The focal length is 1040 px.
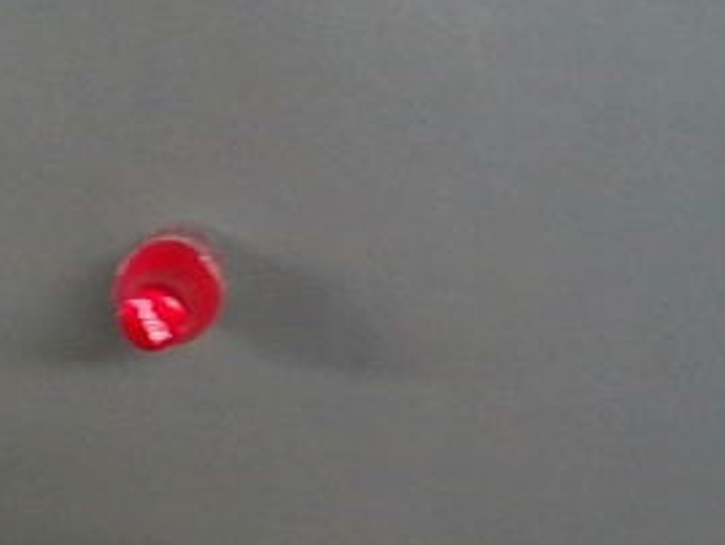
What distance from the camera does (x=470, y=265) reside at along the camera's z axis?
25.22 inches

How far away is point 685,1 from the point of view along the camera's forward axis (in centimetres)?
63.7

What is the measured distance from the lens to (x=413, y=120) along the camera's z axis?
626 mm

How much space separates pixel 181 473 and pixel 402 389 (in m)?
0.147

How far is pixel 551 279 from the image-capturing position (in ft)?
2.126

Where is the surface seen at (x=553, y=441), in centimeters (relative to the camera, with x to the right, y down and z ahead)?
(11.9, 10.7, 66.1)

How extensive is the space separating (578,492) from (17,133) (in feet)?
1.344

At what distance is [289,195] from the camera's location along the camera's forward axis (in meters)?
0.622

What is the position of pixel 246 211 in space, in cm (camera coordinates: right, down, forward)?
(-7.0, -3.5, 62.0)

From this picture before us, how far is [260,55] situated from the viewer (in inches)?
24.01

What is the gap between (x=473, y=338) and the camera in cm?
64.7

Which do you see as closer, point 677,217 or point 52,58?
point 52,58

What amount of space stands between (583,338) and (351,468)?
163 millimetres

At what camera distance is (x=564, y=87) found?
635mm

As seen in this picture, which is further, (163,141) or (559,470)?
(559,470)

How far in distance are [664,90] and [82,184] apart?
34.7 cm

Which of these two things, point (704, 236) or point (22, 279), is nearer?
point (22, 279)

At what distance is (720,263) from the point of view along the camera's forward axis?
66.0 cm

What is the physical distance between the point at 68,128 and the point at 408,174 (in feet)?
0.660

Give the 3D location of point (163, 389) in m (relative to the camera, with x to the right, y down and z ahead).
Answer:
(-0.122, 0.072, 0.626)
